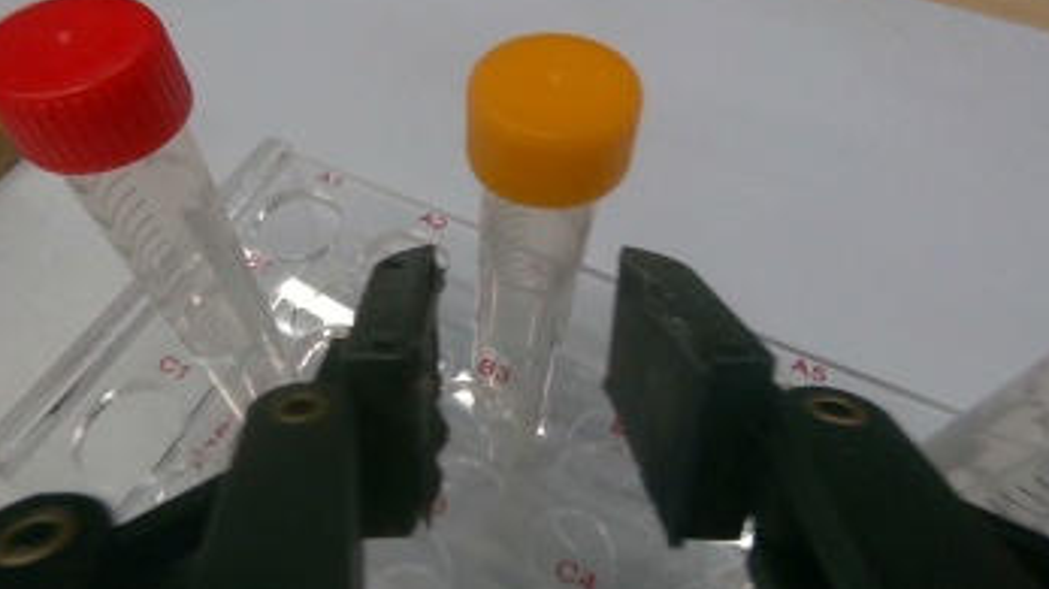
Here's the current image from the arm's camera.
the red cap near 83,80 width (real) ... 19 millimeters.
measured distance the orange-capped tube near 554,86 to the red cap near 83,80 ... 51 millimeters.
